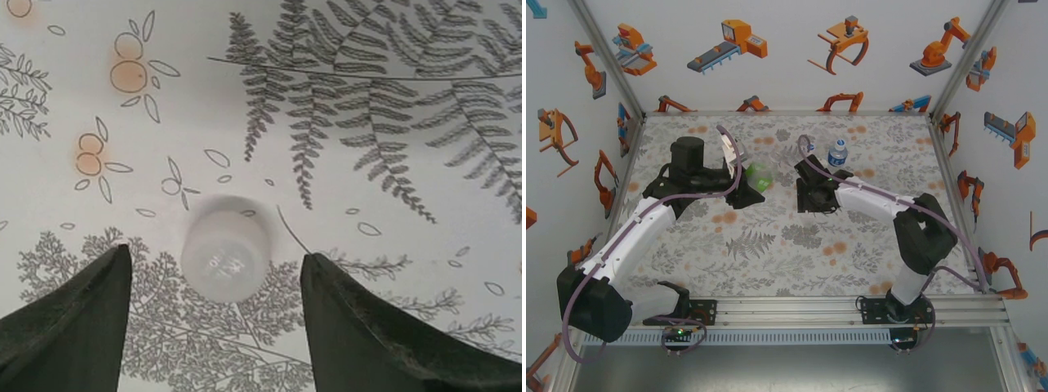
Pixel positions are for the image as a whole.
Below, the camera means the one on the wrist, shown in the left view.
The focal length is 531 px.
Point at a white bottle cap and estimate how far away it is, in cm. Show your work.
Position in the image: (228, 257)
Endpoints: (226, 207), (226, 302)
Size in pixels = 302 − 207 = 95 px
Actual size ≈ 3.5 cm
Distance from the camera = focal length × actual size ÷ size in pixels = 531 × 3.5 ÷ 95 = 19.6 cm
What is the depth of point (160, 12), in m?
0.17
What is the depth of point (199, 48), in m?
0.17
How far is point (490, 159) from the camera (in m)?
0.17
